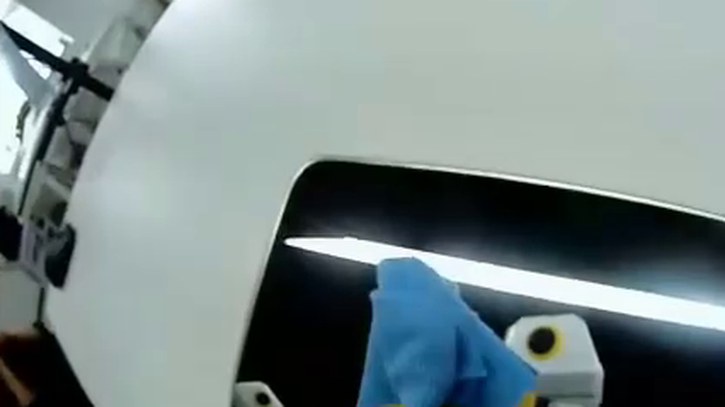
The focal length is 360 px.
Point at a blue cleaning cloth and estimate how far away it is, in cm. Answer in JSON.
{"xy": [436, 358], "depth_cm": 10.3}
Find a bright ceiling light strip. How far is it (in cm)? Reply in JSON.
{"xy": [499, 278], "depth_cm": 13.5}
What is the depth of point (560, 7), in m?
0.161
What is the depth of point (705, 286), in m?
0.102
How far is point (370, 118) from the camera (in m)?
0.185
